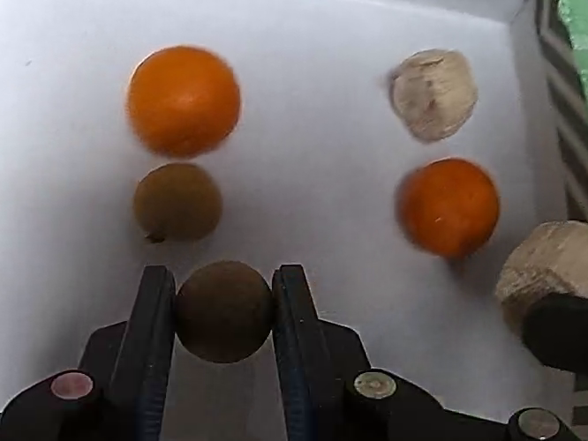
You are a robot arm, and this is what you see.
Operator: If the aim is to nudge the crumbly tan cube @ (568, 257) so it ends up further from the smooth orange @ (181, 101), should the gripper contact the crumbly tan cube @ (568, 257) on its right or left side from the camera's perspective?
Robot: left
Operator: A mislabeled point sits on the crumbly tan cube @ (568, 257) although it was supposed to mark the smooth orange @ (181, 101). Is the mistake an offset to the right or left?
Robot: right
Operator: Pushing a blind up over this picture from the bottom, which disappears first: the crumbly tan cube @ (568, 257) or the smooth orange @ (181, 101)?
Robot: the crumbly tan cube
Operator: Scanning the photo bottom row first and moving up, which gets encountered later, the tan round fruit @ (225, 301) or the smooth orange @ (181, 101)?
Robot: the smooth orange
